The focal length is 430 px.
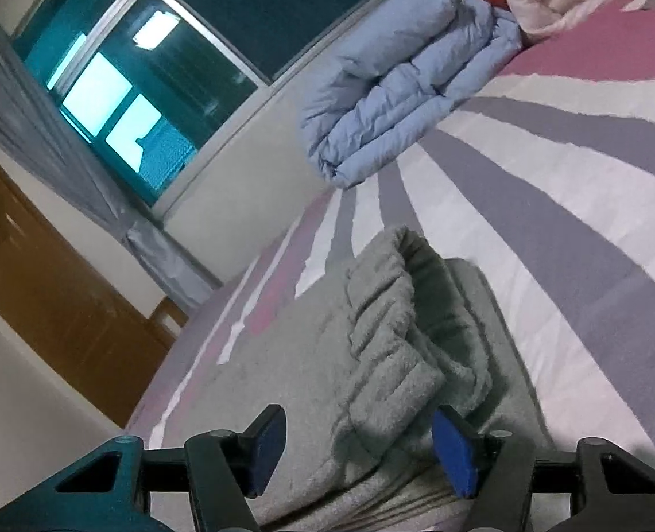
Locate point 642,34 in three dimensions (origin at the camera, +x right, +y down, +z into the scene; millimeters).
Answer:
(376, -305, 366)

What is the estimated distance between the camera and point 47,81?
1701 mm

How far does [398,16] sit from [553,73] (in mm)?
391

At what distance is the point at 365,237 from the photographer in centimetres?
55.4

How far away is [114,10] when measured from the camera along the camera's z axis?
1578 mm

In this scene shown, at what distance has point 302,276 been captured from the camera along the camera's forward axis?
651 millimetres

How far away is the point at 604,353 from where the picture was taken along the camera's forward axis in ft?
0.50

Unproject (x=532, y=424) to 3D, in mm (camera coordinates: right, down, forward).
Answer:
(84, 64, 153)

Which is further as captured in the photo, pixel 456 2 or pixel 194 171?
pixel 194 171

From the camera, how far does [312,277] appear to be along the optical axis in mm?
603

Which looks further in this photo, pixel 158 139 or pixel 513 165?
pixel 158 139

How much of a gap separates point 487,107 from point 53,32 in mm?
2183

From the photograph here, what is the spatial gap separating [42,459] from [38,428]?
0.611 ft

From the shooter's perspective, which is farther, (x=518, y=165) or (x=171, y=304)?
(x=171, y=304)

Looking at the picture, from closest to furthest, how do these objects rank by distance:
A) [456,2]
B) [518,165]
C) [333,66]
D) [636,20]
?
1. [518,165]
2. [636,20]
3. [456,2]
4. [333,66]

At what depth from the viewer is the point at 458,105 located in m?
0.79

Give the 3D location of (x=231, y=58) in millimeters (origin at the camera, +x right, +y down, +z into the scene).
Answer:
(-426, -906, 1679)

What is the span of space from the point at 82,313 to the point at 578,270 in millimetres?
2343

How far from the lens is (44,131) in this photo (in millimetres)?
1610

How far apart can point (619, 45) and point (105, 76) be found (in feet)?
6.70

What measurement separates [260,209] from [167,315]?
72.3cm

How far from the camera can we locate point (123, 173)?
188.0 centimetres

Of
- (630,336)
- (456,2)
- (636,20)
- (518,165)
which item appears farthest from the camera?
(456,2)
